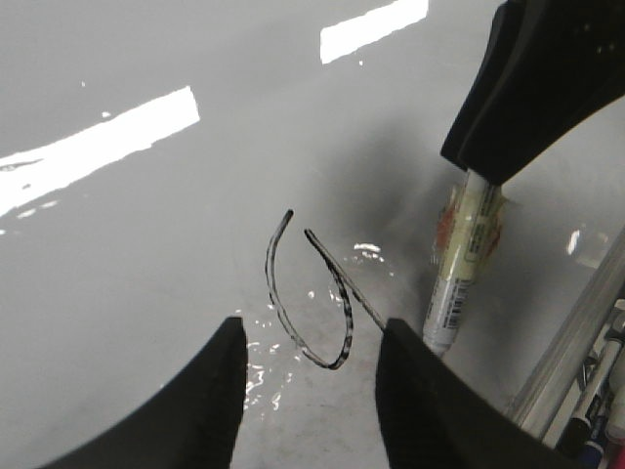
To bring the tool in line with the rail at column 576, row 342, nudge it right.
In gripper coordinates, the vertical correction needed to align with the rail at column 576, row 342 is 10.1cm down.
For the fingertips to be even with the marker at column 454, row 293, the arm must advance 8.2cm.
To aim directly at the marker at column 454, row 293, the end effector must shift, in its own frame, down.
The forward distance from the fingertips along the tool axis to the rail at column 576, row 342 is 14.5cm.
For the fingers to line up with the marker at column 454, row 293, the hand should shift 6.1cm to the right.
